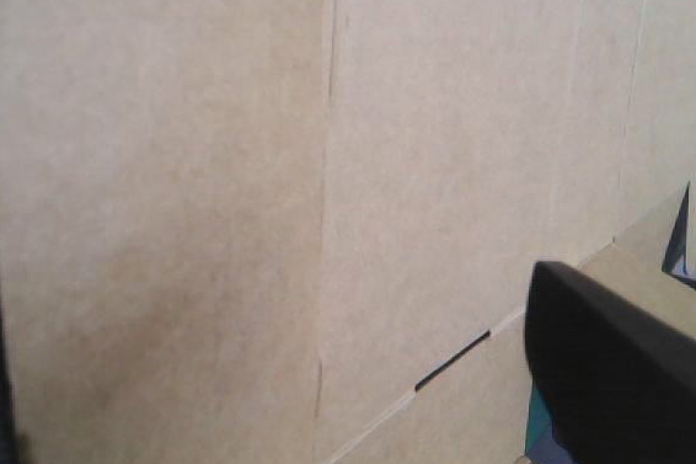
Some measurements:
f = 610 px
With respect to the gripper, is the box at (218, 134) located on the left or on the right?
left
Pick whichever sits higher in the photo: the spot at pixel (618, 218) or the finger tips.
The spot at pixel (618, 218)
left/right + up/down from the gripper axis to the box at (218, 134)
Left: 20mm and up: 26mm
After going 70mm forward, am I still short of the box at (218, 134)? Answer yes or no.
No
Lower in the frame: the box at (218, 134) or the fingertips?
The fingertips
